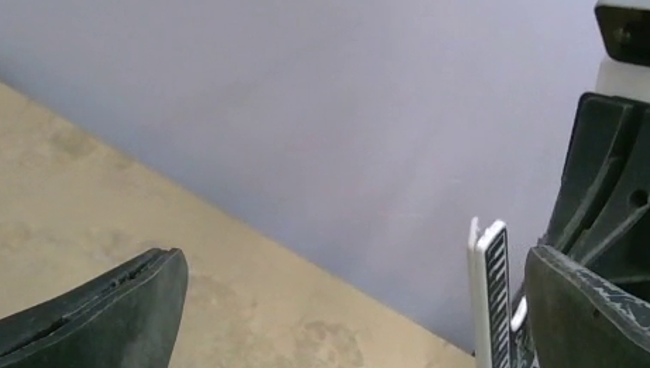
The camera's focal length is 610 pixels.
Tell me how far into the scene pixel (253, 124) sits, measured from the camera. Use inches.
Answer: 28.2
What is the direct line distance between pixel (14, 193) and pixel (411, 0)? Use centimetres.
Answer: 43.0
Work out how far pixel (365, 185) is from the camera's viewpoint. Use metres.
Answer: 0.724
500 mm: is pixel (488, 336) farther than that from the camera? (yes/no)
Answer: No.
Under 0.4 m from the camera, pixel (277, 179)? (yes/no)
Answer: No.
